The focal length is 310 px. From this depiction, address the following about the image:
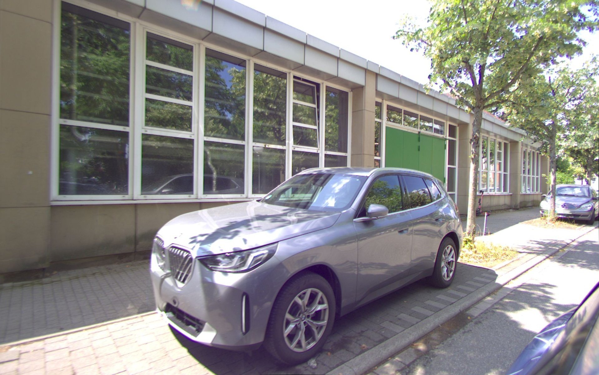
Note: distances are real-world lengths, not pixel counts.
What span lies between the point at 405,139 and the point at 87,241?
9971mm

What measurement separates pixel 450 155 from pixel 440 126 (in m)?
2.33

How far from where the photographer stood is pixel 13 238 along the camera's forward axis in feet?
13.5

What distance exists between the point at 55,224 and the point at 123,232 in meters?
0.95

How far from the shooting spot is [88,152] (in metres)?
5.11

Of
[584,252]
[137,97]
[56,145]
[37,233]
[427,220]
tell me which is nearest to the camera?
[427,220]

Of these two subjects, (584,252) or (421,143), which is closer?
(584,252)

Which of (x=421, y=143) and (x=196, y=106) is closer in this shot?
(x=196, y=106)

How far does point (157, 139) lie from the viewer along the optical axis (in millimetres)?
6214

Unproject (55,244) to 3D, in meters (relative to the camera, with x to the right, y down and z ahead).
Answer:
(-3.63, 0.87, 4.68)

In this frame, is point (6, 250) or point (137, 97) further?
point (137, 97)

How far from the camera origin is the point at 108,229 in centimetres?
514

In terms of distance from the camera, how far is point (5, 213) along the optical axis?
4.08 meters

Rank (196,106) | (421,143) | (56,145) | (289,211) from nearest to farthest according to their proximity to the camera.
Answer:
(289,211) → (56,145) → (196,106) → (421,143)

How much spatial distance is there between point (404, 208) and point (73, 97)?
537 centimetres

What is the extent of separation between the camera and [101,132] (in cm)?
550

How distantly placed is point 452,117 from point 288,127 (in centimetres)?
899

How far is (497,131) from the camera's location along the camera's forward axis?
631 inches

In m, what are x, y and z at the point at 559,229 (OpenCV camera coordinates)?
(9.14, 1.52, 10.74)

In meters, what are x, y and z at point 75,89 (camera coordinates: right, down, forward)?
(-3.63, -1.50, 5.13)

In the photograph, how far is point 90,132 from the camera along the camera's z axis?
5.21m

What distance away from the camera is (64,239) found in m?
4.74

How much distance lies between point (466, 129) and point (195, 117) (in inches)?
491
